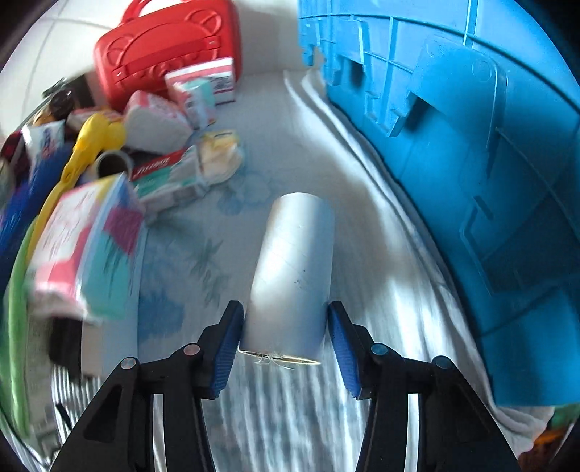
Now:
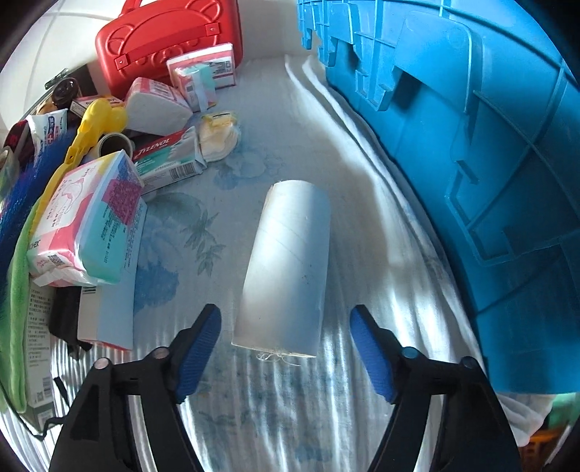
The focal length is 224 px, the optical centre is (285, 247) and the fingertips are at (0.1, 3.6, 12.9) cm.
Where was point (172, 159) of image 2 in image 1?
[172, 181]
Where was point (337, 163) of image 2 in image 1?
[343, 188]
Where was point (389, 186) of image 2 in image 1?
[397, 212]
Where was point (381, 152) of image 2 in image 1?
[386, 175]
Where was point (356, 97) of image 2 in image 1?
[360, 116]
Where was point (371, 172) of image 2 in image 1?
[378, 197]
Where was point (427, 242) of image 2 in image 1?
[435, 269]
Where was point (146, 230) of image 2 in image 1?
[147, 255]
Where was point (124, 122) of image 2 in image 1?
[122, 139]
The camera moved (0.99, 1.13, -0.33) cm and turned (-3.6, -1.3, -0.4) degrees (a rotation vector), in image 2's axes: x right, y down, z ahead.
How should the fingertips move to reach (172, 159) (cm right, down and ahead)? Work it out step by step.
Match in image 1: (172, 181)
Lens distortion: too large to triangulate
Depth ≈ 19.0 cm
Right of the camera ≈ -11.3 cm
Down from the camera ≈ -8.8 cm
Offset = (right, down, depth) − fingertips = (-11.3, -8.8, 19.0) − (0.1, 3.6, 12.9) = (-11.4, -12.4, 6.1) cm
Would closing now pinch that exact spot? no
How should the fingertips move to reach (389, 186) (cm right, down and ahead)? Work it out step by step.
Match in image 1: (397, 212)
Lens distortion: noticeable, but triangulation still works here
Without the rotation = (397, 212) rotated by (3.6, 1.3, 0.4) degrees = (405, 198)
Parallax in x = 405 − 389 = 16 px
Pixels from centre = 405 − 285 = 120 px
Depth = (focal length × move right − pixels from centre × move ahead) / parallax = (224 × 0.99 − 120 × (-0.33)) / 16 = (221.76 − (-39.6)) / 16 = 261.36 / 16 = 16.3 cm
Right of the camera ≈ 8.4 cm
Down from the camera ≈ -5.0 cm
Offset = (right, down, depth) − fingertips = (8.4, -5.0, 16.3) − (0.1, 3.6, 12.9) = (8.3, -8.6, 3.4) cm
Would closing now pinch that exact spot? no
